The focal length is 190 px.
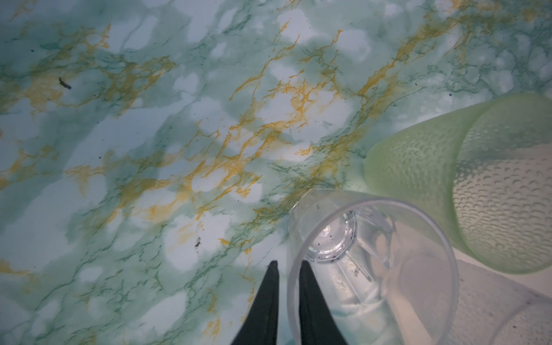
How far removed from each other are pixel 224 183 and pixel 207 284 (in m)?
0.083

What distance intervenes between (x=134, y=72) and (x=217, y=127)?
7.7 centimetres

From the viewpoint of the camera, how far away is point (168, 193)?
16.2cm

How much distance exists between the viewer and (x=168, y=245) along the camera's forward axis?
16.3cm

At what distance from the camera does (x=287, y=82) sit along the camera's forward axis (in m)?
0.172

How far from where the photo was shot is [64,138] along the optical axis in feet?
0.498

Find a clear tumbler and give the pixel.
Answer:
[373,269]

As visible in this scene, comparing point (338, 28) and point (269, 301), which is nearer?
point (269, 301)

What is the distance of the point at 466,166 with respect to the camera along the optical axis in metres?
0.083

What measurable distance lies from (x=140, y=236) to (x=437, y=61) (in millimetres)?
308

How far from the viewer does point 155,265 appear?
6.38 inches

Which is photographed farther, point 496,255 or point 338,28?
point 338,28

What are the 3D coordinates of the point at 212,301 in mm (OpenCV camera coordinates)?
(-66, 116, 168)

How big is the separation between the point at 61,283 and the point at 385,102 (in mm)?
307

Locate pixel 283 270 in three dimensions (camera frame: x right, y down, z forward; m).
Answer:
(-0.004, 0.094, 0.175)

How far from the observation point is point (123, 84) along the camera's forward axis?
0.511 feet

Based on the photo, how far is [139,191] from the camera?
0.159 meters
